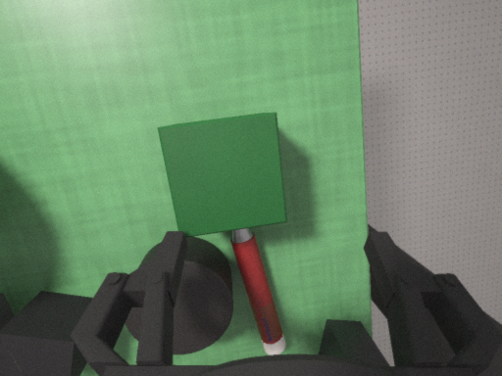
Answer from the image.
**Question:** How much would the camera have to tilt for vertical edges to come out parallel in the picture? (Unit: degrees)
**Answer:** 75 degrees

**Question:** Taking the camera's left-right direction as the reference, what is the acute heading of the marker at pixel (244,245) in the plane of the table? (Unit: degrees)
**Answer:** 75 degrees

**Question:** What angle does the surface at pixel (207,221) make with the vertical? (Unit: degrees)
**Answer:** 90 degrees

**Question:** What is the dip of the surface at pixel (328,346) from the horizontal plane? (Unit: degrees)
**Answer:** 90 degrees

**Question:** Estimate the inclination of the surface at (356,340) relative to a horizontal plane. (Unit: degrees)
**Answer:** 90 degrees

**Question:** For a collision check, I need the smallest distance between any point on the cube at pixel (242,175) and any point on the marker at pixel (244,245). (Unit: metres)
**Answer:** 0.004m

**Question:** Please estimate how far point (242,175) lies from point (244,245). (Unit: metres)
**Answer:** 0.059m

